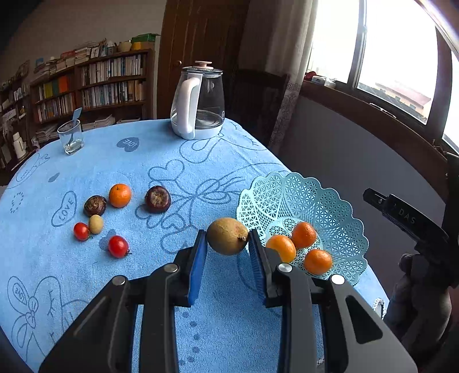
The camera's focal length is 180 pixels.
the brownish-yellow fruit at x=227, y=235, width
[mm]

~26 millimeters

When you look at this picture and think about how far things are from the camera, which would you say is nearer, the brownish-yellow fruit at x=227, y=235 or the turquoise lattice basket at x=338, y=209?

the brownish-yellow fruit

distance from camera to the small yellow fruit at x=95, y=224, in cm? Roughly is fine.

~20 centimeters

